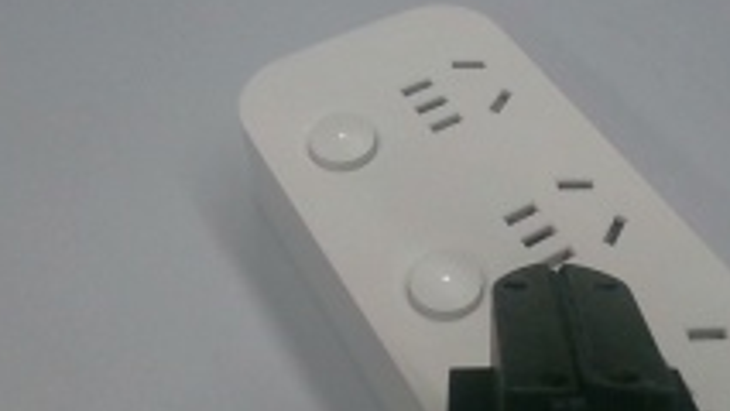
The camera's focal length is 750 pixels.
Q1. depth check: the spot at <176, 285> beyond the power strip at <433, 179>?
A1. yes

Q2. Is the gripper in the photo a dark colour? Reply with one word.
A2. Yes

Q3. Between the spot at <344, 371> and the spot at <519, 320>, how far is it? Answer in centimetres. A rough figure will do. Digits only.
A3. 9

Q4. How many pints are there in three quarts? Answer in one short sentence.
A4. There are six pints in three quarts.

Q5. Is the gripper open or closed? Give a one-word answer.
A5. Closed

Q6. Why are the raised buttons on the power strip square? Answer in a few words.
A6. They're round, not square.

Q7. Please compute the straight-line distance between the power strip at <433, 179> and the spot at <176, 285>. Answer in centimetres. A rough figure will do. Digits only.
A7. 7

